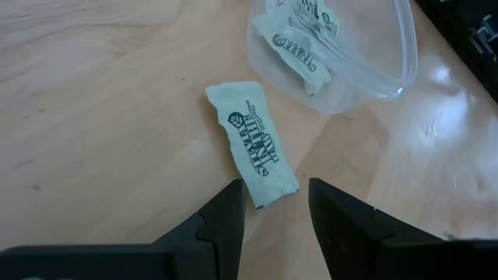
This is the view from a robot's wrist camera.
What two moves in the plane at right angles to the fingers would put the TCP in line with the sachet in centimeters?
left: 0.9 cm / up: 1.6 cm
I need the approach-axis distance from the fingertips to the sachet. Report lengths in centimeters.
1.0 cm
